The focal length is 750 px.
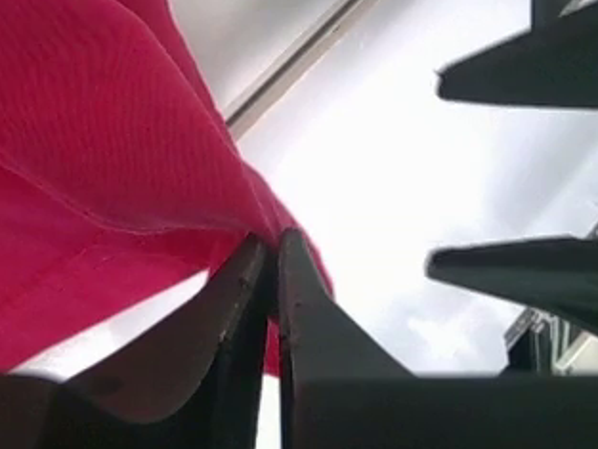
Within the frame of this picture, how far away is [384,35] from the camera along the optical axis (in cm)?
27.5

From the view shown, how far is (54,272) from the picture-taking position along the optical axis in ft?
0.727

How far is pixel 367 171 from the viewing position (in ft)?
1.071

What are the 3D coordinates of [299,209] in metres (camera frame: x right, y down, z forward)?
(0.000, -0.007, 0.304)

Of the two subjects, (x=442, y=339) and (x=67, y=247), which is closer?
(x=67, y=247)

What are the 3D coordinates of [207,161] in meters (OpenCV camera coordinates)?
(-0.018, -0.013, 0.149)

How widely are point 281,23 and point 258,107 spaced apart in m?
0.030

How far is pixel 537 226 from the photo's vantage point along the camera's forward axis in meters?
0.572

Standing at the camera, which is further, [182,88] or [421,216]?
[421,216]

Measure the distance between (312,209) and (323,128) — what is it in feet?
0.137

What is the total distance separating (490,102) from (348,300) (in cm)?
21.7

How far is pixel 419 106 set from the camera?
32.6cm

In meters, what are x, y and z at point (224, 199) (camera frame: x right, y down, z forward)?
(-0.015, -0.005, 0.150)

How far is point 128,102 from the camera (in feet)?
0.483

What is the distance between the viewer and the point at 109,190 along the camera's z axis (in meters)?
0.152

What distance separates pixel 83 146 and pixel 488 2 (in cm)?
22.2

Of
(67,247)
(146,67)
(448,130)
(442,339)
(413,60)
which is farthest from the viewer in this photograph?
(442,339)

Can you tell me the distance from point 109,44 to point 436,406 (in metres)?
0.126

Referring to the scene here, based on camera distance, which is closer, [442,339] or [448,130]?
[448,130]

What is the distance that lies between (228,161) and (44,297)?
0.336ft

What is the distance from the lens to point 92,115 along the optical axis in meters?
0.148

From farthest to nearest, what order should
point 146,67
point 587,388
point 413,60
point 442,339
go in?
1. point 442,339
2. point 413,60
3. point 146,67
4. point 587,388

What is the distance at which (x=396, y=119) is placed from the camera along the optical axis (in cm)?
31.8
